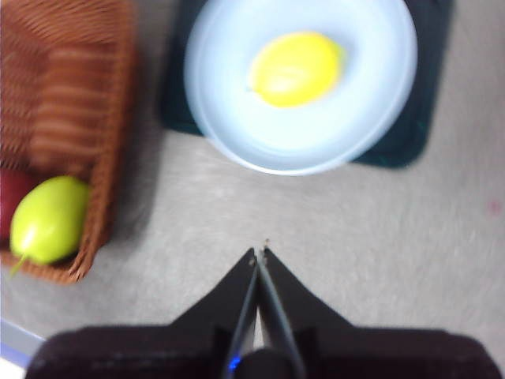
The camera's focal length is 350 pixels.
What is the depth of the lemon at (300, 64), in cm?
27.0
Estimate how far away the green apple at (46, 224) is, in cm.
32.2
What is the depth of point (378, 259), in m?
0.31
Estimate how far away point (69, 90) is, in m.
0.41
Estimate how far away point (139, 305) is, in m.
0.38
